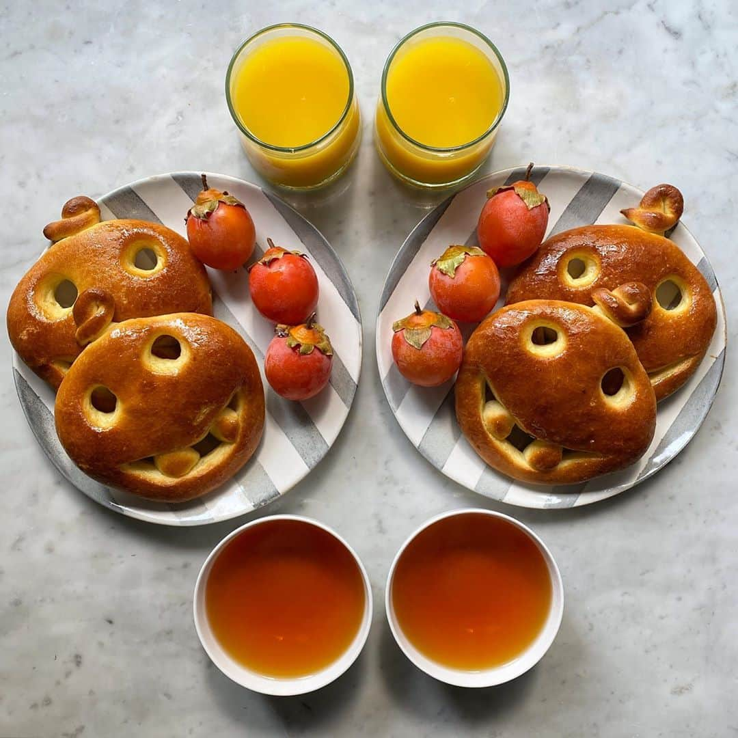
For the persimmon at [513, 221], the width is 1.7 inches.
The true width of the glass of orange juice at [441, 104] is 3.1 inches.
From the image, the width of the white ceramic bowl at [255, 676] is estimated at 4.5 inches.
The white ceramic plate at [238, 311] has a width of 9.1 inches.
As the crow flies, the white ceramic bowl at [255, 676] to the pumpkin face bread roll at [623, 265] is 14.1 inches.
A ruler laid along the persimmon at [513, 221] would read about 2.7 inches.
